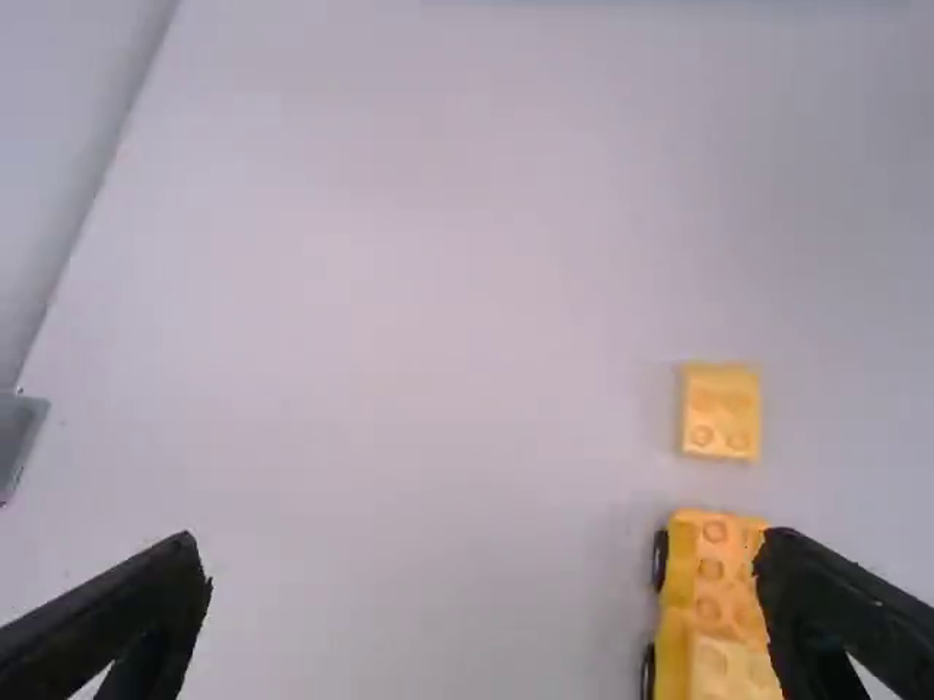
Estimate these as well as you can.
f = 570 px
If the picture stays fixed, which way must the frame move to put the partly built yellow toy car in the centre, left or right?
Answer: right
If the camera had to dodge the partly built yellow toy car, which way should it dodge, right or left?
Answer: left
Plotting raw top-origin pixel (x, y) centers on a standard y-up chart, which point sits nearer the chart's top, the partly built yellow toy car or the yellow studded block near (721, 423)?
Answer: the partly built yellow toy car
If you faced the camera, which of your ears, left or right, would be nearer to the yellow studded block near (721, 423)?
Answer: left
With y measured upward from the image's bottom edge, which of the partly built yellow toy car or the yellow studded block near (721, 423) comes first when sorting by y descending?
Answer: the yellow studded block
